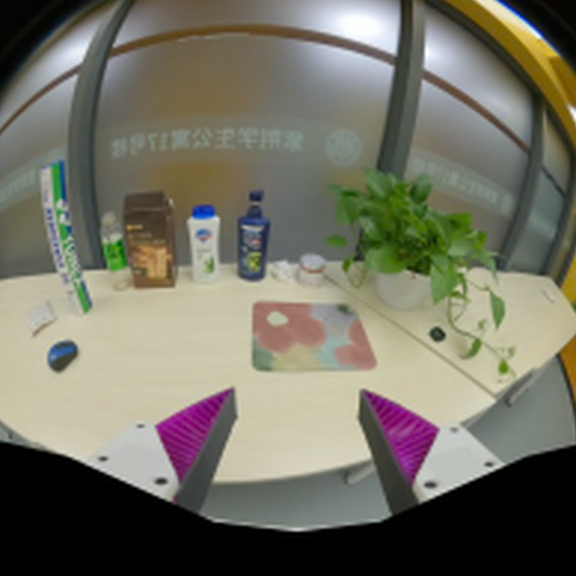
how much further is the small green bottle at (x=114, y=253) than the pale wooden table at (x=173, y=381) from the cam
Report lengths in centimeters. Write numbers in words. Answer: thirteen centimetres
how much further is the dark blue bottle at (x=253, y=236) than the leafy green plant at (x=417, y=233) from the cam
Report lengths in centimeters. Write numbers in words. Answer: sixteen centimetres
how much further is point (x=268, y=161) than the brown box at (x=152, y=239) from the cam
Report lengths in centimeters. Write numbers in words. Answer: fifteen centimetres
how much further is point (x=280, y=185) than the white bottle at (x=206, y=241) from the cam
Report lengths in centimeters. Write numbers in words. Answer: fifteen centimetres
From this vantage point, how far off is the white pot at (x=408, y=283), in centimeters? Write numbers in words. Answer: sixty-one centimetres
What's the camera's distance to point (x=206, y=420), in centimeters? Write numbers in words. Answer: eleven centimetres
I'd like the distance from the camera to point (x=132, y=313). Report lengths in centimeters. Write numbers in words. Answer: fifty-four centimetres
